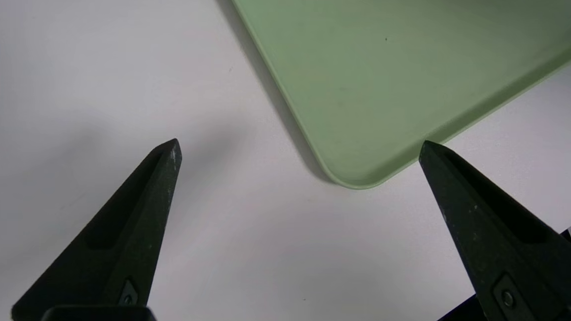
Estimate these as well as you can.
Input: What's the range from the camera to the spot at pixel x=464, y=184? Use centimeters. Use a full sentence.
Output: The spot at pixel x=464, y=184 has a depth from the camera of 9.8 centimeters.
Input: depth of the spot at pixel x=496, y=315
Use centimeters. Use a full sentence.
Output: The spot at pixel x=496, y=315 sits 8.7 centimeters from the camera.
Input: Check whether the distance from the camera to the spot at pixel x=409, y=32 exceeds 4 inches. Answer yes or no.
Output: Yes
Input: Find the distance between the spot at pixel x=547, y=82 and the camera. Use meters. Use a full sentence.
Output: The spot at pixel x=547, y=82 sits 0.271 meters from the camera.
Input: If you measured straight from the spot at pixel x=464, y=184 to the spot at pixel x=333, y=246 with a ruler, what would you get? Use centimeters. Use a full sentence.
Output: The estimated distance from the spot at pixel x=333, y=246 to the spot at pixel x=464, y=184 is 15.8 centimeters.
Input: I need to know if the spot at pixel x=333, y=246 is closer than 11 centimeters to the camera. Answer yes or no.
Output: No
